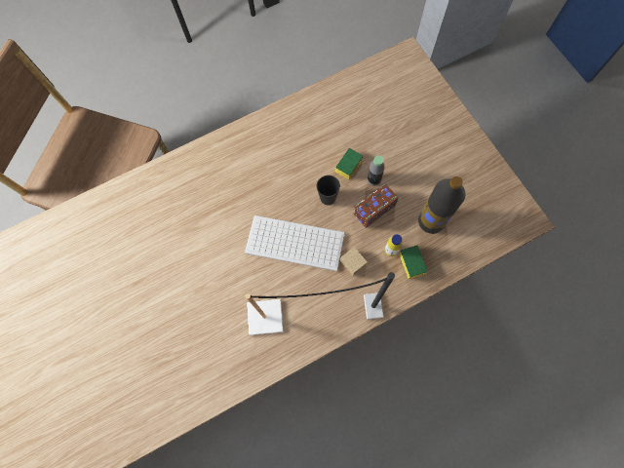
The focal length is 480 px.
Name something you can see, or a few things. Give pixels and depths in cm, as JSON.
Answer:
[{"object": "box", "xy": [353, 261], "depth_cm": 147.2}, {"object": "sponge", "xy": [412, 261], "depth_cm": 147.3}, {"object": "bottle", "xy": [442, 205], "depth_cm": 131.8}]

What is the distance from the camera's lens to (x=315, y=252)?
1.514 m

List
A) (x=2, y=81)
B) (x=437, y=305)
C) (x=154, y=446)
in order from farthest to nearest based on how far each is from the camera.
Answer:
(x=437, y=305) → (x=2, y=81) → (x=154, y=446)

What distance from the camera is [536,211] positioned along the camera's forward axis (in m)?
1.552

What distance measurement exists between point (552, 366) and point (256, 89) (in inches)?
75.13

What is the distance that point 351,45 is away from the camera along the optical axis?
2.548 m

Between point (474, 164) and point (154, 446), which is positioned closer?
point (154, 446)

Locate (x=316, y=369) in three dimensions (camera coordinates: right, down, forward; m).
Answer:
(0.019, 0.578, 2.038)

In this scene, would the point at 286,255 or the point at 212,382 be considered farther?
the point at 286,255

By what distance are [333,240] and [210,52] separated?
61.63 inches

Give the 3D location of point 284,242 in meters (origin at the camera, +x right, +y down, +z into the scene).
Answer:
(-0.089, 0.027, 1.523)

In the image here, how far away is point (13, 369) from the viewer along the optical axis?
1439 mm

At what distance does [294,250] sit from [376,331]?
758 millimetres

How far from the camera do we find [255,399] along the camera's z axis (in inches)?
78.99

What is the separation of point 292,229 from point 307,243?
2.71 inches

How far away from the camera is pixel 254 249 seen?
59.80 inches

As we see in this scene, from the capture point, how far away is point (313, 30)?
258.4 centimetres

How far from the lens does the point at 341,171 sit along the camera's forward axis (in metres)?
1.574
